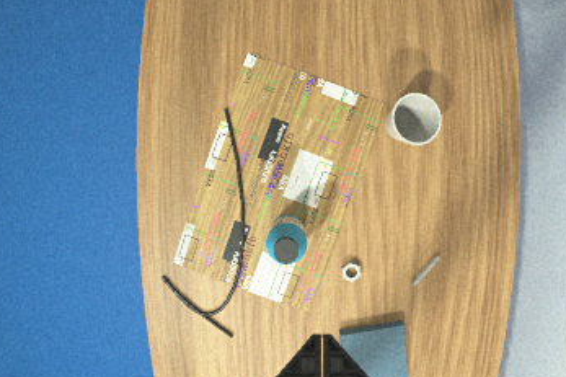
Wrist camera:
Is the closest approach of the TCP's axis to the nut within 4.1 centimeters? -> no
Fingertips to the bottle, what's the distance (cm)? -> about 29.5 centimeters
Before approaching the surface at x=255, y=124, how far must I move horizontally and vertically to be lined up (cm)? -> 9.4 centimeters left; 12.6 centimeters up
For alignment with the surface at x=199, y=204, what lateral step should the arm take (cm)? -> 17.7 centimeters left
Say how far the tool tip is from the surface at x=276, y=243. In cm, please. -> about 29.7 centimeters
